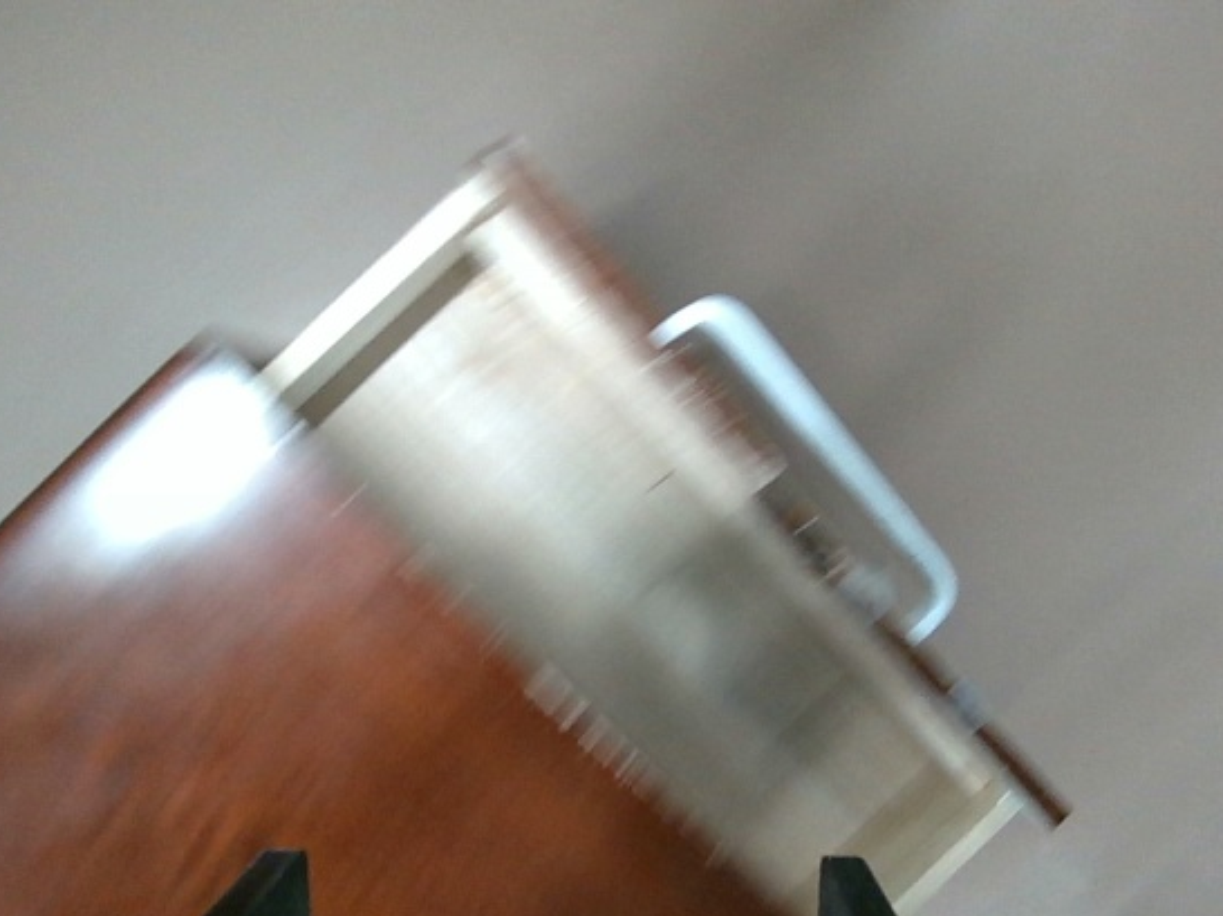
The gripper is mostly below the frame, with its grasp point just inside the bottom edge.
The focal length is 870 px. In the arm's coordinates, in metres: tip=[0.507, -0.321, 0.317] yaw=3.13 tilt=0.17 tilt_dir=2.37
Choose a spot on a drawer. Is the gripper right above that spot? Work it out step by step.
Drawer: pixel (659, 583)
Spot straight below the gripper: (542, 669)
Gap right in the image ≈ 0.052 m
Gap up in the image ≈ 0.006 m
Image right, in the arm's axes = (cos(yaw), sin(yaw)) = (cos(3.13), sin(3.13)) = (-1.000, 0.012)
Image up, in the arm's axes = (-sin(yaw), cos(yaw)) = (-0.012, -1.000)
Move = gap right * image right + gap up * image up = 0.052 * (-1.000, 0.012) + 0.006 * (-0.012, -1.000) = (-0.052, -0.005) m
Target = tip + move = (0.507, -0.321) + (-0.052, -0.005) = (0.455, -0.326) m
Length of the move = sqrt((-0.052)^2 + (-0.005)^2) = 0.052 m
Lined up (within 0.02 m)? 0.052 >= 0.02, so no
